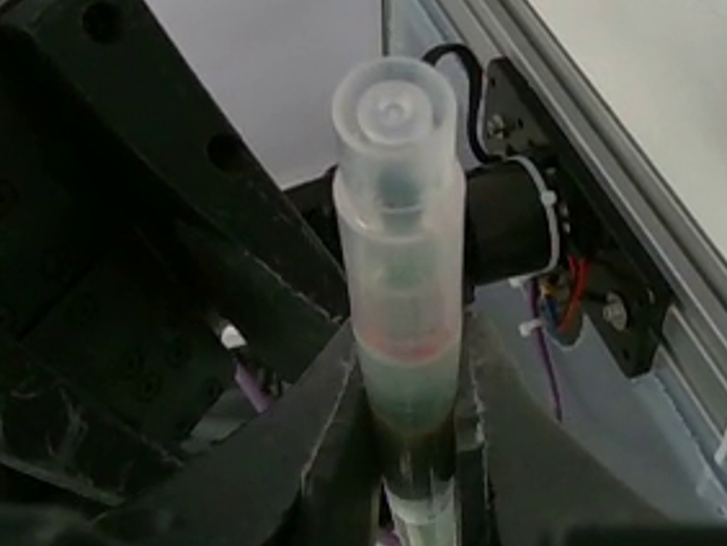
Please report the distance between the lens and point (215, 508).
Answer:
8.0 centimetres
Please report the distance between the lens and point (344, 542).
Answer:
9.3 centimetres
Please report the distance between the lens and point (174, 382).
Answer:
22.3 centimetres
Please report the distance between the lens and point (27, 168).
Answer:
19.3 centimetres
Please report the distance between the lens and point (594, 410).
Answer:
57.6 centimetres
Please report the distance between the lens and point (581, 403).
Answer:
59.2 centimetres
